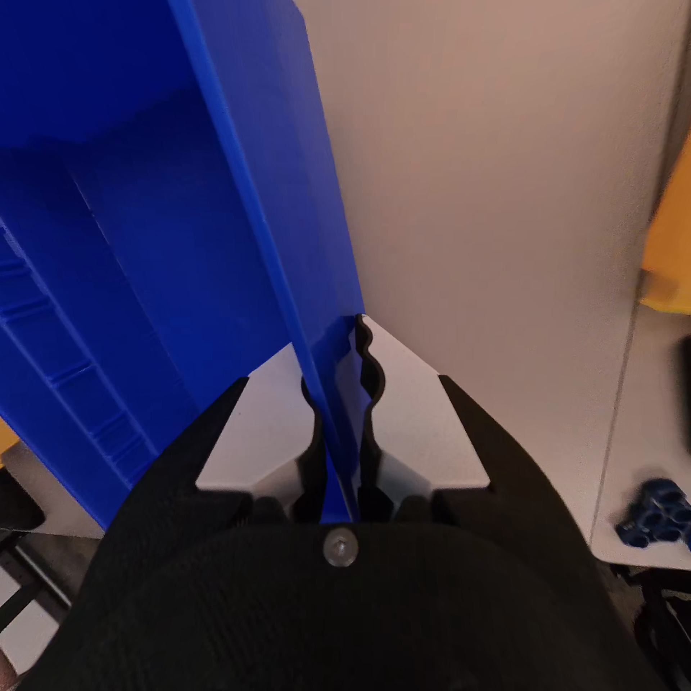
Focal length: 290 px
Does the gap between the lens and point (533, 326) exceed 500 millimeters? No
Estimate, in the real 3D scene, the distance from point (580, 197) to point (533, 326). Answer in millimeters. 82 millimeters
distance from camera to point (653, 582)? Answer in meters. 0.74 meters
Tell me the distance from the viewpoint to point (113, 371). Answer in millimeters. 212 millimeters
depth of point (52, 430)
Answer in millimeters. 181 millimeters
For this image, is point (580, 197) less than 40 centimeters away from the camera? Yes
